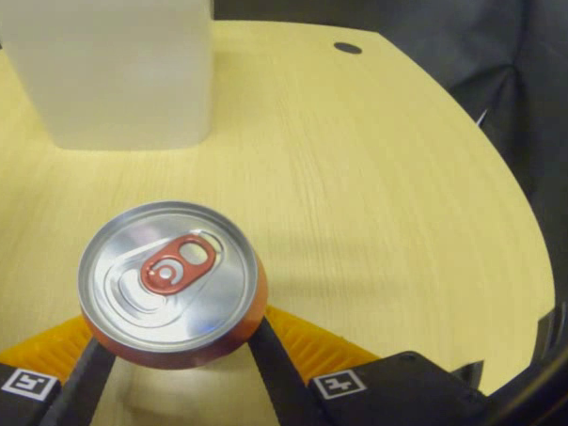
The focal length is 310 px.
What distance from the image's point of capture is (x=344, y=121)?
1.041 feet

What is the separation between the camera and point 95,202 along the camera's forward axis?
0.678 ft

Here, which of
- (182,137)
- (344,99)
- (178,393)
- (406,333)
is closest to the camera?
(178,393)

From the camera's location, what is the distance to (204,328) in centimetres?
8.5

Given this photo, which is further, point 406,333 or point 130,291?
point 406,333

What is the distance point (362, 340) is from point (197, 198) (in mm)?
175

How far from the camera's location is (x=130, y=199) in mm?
215

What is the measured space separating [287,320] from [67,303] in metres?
0.147

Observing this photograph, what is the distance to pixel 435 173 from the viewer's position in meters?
0.294

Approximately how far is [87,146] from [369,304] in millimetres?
287

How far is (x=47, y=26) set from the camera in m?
0.120

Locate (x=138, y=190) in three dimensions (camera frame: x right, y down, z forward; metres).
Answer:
(-0.117, -0.020, 0.223)

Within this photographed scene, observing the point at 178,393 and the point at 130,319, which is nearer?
the point at 130,319

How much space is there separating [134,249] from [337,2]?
25.67 inches

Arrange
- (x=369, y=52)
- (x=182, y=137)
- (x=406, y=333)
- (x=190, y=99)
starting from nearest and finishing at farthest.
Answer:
1. (x=406, y=333)
2. (x=190, y=99)
3. (x=182, y=137)
4. (x=369, y=52)

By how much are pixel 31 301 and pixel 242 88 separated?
0.329 meters

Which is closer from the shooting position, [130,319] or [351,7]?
[130,319]

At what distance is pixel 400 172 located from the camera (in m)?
0.284

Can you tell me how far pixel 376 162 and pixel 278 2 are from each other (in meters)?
0.451

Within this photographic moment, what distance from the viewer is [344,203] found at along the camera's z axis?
251 millimetres

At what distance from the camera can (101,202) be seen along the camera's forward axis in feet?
0.684

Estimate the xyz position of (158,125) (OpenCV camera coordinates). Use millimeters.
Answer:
(-104, -85, 230)

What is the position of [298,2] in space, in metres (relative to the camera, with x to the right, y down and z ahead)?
(0.072, -0.464, 0.468)
